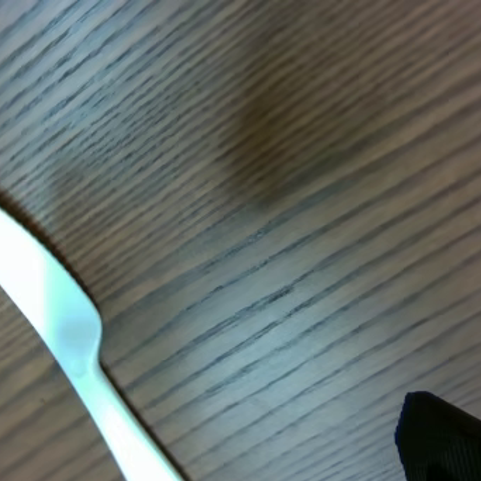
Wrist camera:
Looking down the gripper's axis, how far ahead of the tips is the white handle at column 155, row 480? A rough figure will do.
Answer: Around 5 cm
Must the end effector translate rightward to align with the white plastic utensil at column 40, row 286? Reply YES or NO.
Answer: NO
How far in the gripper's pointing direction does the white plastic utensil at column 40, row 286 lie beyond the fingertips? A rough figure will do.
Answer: Around 6 cm
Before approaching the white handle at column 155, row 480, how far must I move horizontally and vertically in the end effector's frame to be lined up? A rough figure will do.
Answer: 1 cm left / 8 cm down
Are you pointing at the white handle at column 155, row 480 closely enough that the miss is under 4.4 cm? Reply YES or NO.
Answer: NO
